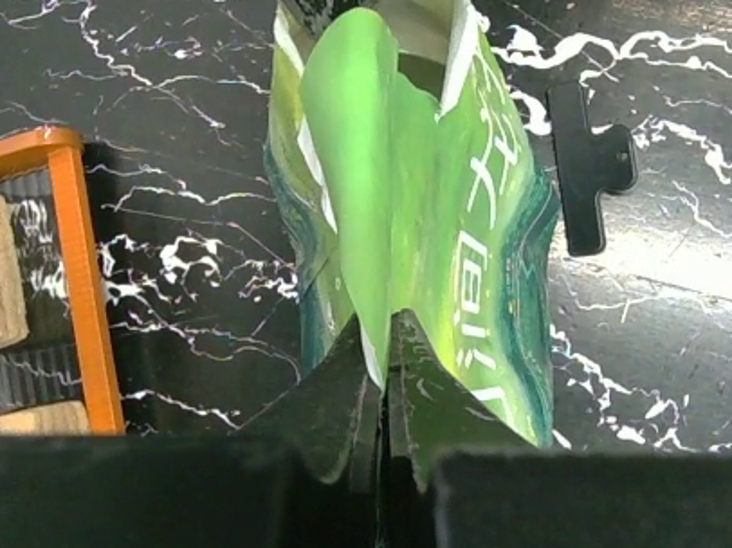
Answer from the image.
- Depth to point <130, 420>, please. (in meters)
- Around 0.46 m
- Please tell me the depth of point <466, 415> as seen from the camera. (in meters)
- Around 0.09 m
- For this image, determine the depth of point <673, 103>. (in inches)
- Around 15 in
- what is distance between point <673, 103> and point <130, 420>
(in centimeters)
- Around 39 cm
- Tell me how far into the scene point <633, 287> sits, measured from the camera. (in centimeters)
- Around 39 cm
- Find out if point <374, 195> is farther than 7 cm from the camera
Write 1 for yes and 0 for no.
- 1
